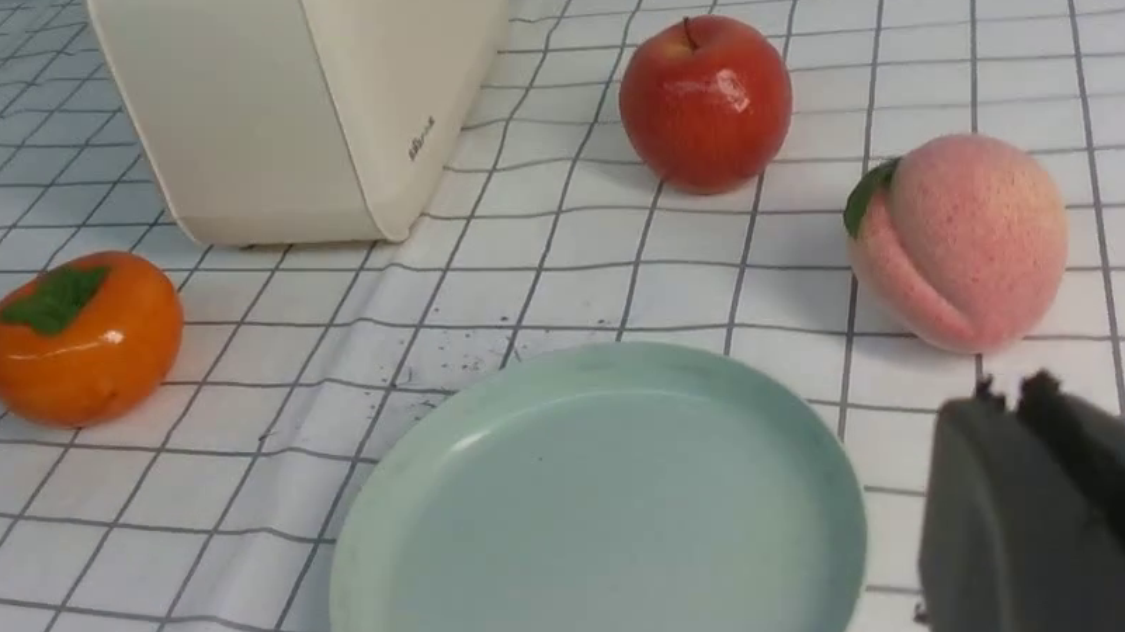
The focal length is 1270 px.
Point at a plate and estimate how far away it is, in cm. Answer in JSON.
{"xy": [607, 516], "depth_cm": 46.0}
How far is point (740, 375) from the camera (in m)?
0.481
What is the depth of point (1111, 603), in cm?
8.2
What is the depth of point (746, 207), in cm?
59.0
